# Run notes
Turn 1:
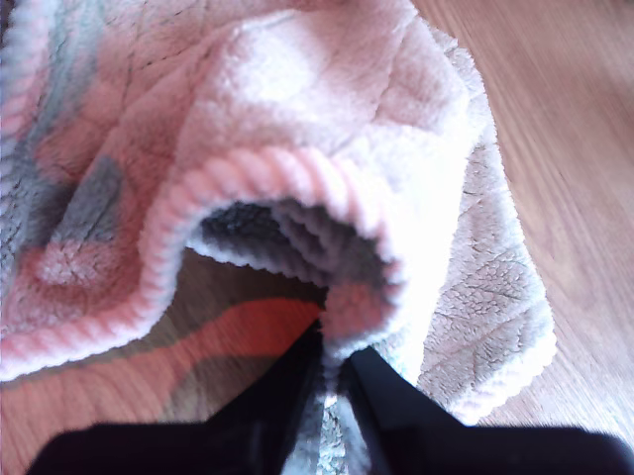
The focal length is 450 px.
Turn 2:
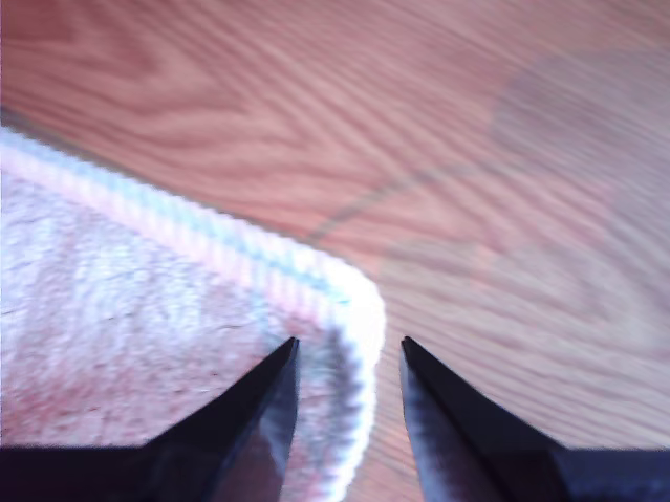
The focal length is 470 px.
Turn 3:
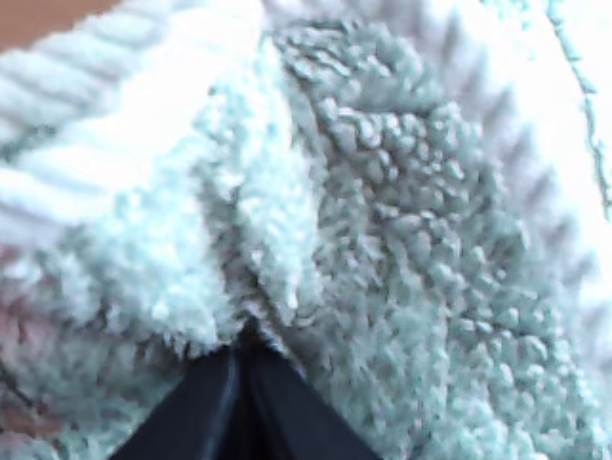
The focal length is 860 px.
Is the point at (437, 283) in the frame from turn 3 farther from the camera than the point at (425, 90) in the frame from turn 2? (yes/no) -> no
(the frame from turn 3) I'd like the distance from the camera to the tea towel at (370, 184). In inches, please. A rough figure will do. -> 5
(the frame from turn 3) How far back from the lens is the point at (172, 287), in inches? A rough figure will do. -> 4
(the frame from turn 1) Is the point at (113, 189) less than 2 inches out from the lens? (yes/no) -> no
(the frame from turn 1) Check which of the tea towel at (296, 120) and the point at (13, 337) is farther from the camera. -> point at (13, 337)
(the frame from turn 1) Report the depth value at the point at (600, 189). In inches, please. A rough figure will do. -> 9
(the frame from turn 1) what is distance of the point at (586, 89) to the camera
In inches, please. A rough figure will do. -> 9
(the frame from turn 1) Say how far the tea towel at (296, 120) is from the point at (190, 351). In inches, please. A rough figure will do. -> 3
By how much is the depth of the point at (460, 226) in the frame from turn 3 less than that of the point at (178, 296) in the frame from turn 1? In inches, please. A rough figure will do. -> 1
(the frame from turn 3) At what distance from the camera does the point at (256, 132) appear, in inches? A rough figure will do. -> 4
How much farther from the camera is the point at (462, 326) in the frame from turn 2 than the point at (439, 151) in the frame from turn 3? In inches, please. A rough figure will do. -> 2
